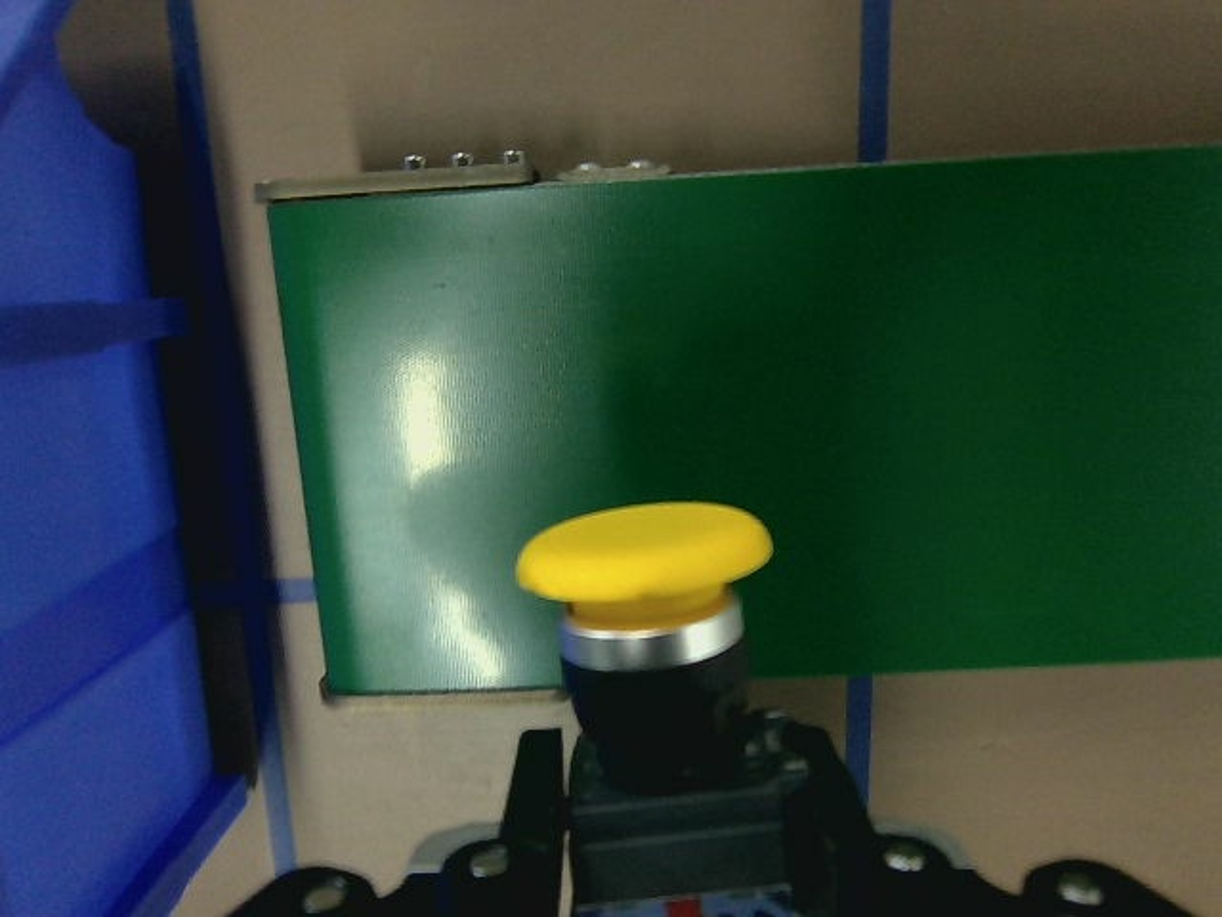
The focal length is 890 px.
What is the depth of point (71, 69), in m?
0.311
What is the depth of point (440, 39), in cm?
30.6
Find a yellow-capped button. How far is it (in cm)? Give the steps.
Location: (652, 564)
Opposite edges: (518, 571), (766, 560)
Size in pixels = sqrt((766 - 518)**2 + (571 - 560)**2) = 248 px
True size ~ 4.2 cm
Depth = focal length * true size / size in pixels = 890 * 4.2 / 248 = 15.1 cm
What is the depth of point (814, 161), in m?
0.311
